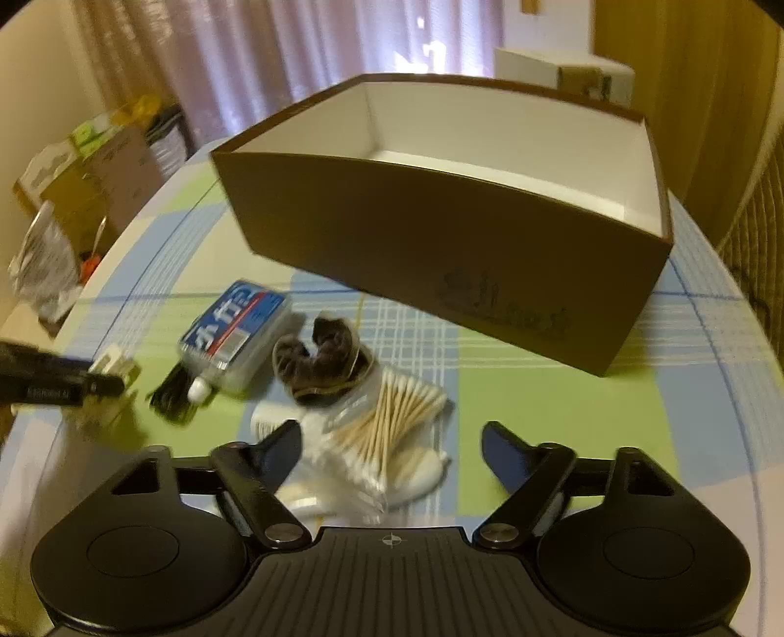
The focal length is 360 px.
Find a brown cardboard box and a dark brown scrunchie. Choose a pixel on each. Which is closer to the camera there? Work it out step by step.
Brown cardboard box: at (510, 211), depth ≈ 16.2 cm
Dark brown scrunchie: at (341, 361), depth ≈ 21.9 cm
Compare the depths: 16.2 < 21.9
Answer: brown cardboard box
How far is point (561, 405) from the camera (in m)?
0.205
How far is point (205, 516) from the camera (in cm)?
5.3
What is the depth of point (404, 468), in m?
0.184
